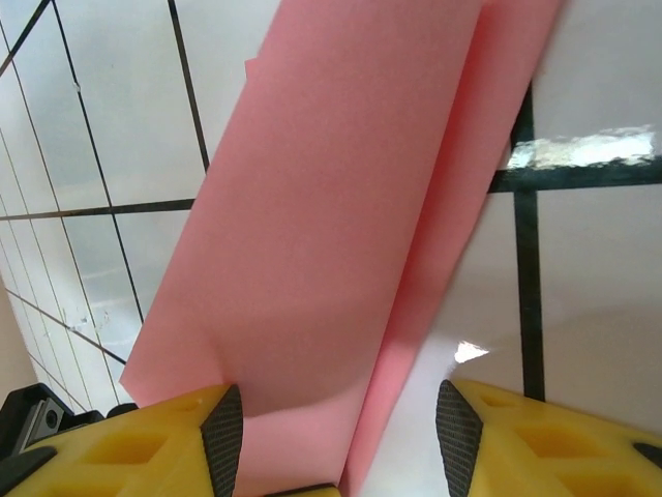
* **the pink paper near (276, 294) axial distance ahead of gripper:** 0.5 cm
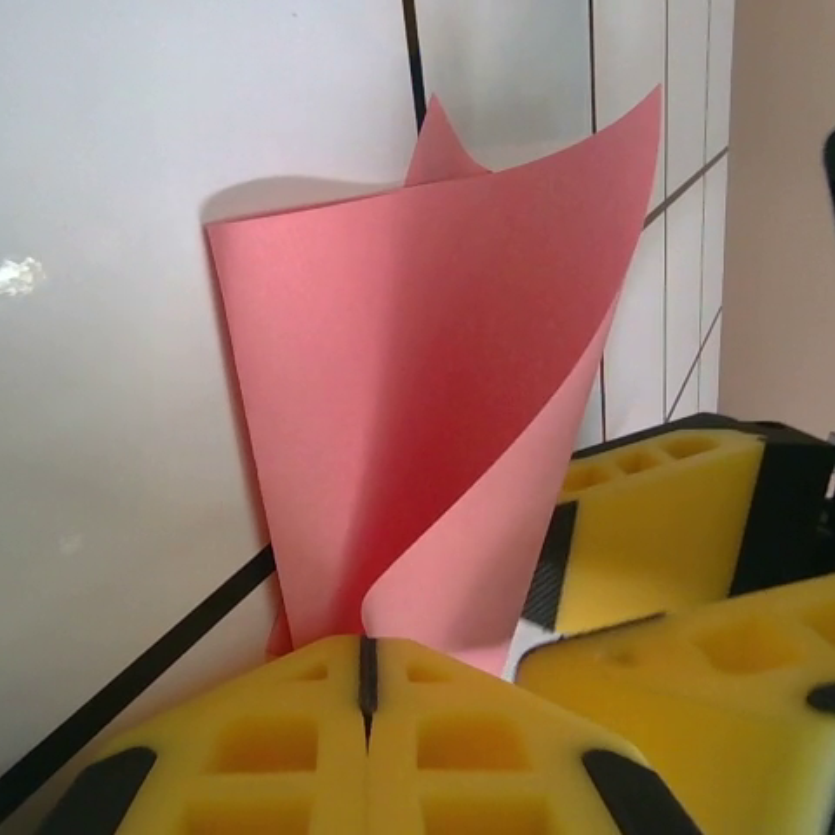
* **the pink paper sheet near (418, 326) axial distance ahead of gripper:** 3.3 cm
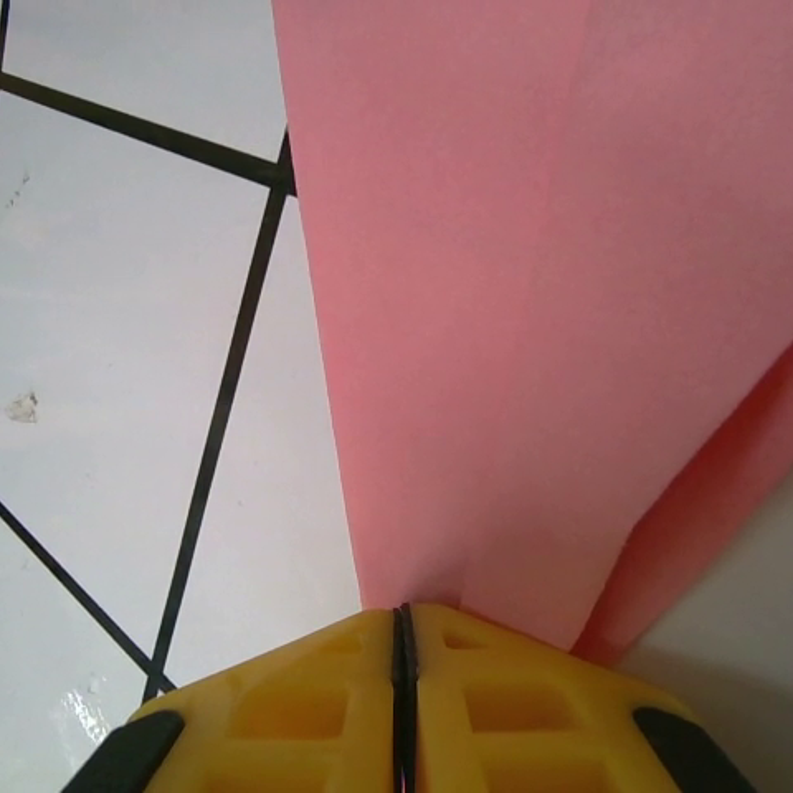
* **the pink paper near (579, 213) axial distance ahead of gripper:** 0.7 cm
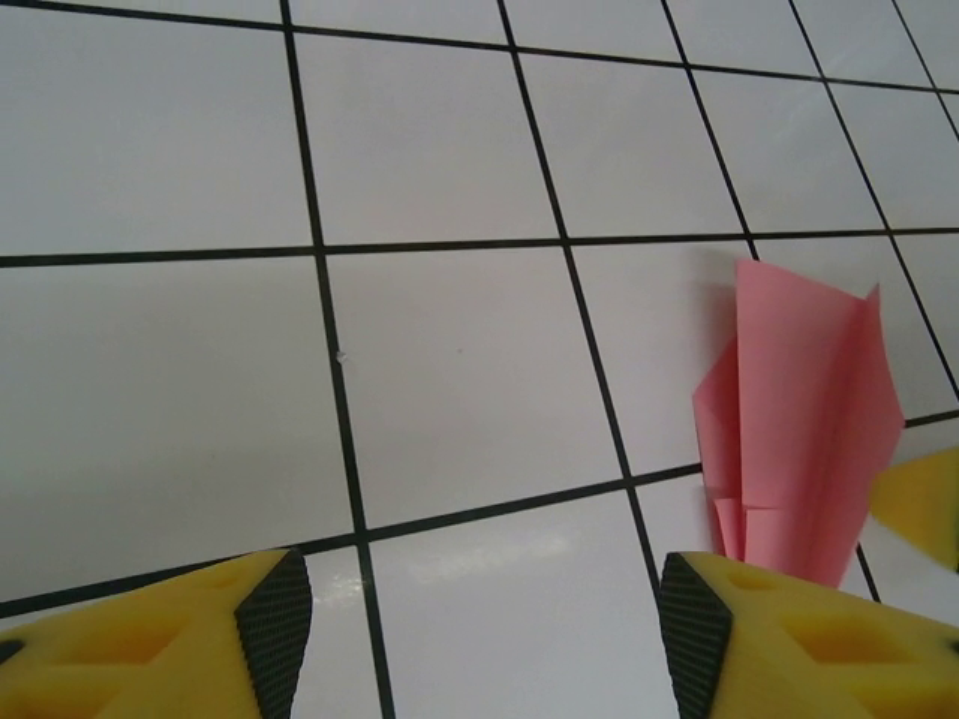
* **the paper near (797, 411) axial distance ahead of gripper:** 14.9 cm
